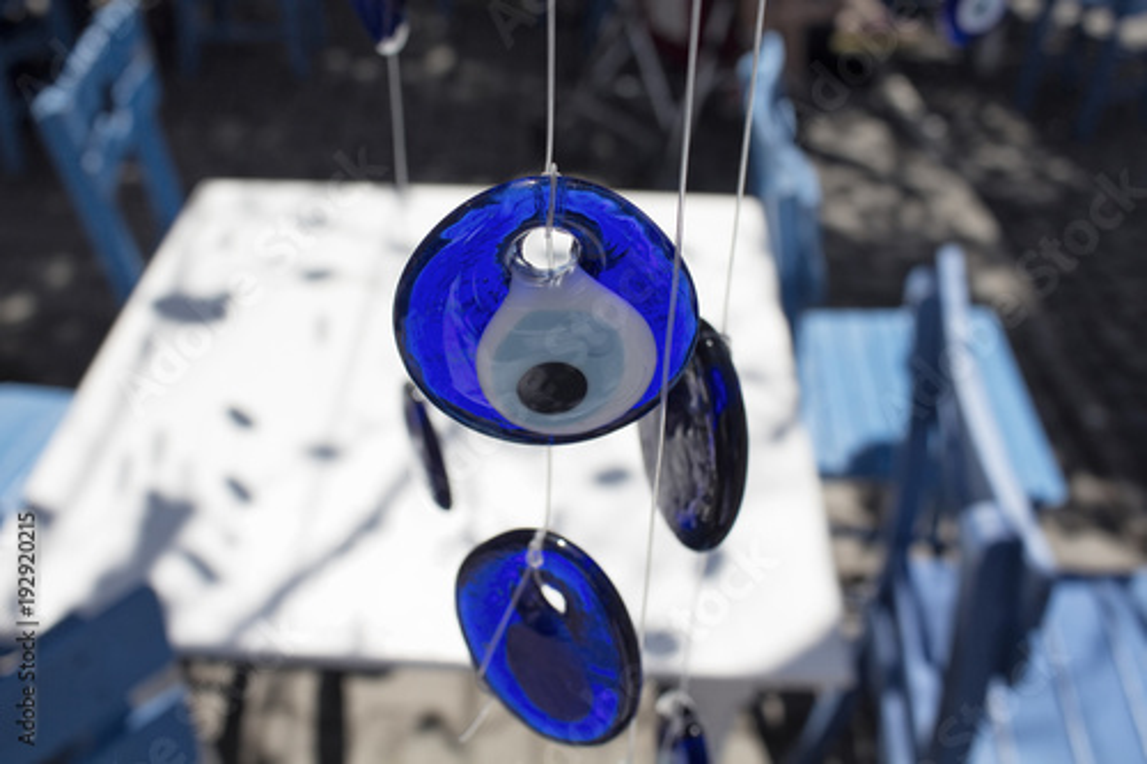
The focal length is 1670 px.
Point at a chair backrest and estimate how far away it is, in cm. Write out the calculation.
Position in the image: (985, 531)
Edge pixels: (953, 246), (962, 760)
Span in pixels = sqrt((962 - 953)^2 + (760 - 246)^2) = 514 px
Physical span: about 45.2 cm
Distance = focal length * physical span / span in pixels = 1670 * 45.2 / 514 = 146.9 cm
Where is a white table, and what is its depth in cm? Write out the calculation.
Position in the image: (336, 478)
Edge pixels: (74, 409), (824, 533)
Span in pixels = sqrt((824 - 74)^2 + (533 - 409)^2) = 760 px
Physical span: about 77.4 cm
Distance = focal length * physical span / span in pixels = 1670 * 77.4 / 760 = 170.1 cm
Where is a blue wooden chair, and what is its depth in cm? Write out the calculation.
Position in the image: (861, 336)
Edge pixels: (742, 65), (1040, 501)
Span in pixels = sqrt((1040 - 742)^2 + (501 - 65)^2) = 528 px
Physical span: about 66.5 cm
Distance = focal length * physical span / span in pixels = 1670 * 66.5 / 528 = 210.3 cm
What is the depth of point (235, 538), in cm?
163.9
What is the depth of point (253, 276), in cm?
200.8
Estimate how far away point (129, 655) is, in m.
1.446
